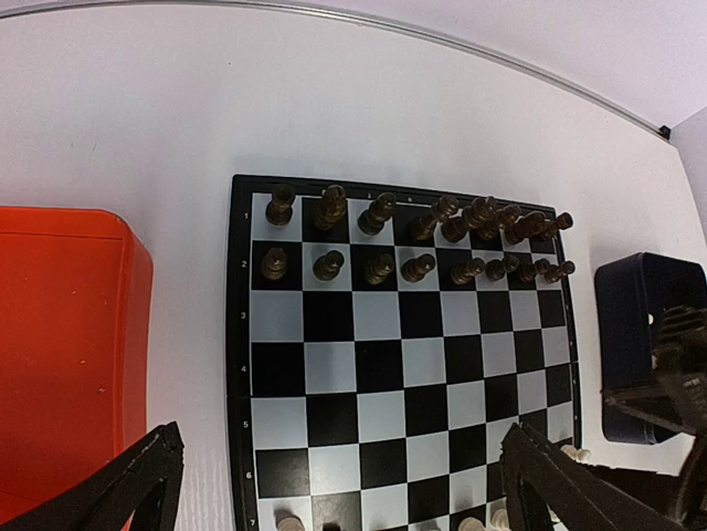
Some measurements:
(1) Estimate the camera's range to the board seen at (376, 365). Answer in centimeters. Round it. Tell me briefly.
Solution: That's 23 cm.
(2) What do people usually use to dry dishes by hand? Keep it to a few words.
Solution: A tea towel
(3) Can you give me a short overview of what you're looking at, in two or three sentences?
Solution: I'm looking down at a chessboard on a pale surface, with two rows of dark brown pieces lined up along its far side and a few light pieces near the bottom of the view. A bright container sits to the left and a dark one to the right. Parts of black gripper fingers show at the bottom edge.
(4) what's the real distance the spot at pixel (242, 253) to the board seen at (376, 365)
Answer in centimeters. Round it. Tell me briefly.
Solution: 11 cm or so.
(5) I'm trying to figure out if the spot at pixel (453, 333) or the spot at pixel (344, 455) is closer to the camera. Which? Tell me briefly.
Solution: Pretty sure it's the spot at pixel (344, 455).
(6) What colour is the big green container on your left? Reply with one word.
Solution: Orange
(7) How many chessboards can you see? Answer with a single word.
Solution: One
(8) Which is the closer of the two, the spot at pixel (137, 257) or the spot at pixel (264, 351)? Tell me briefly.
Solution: I'd say the spot at pixel (137, 257).
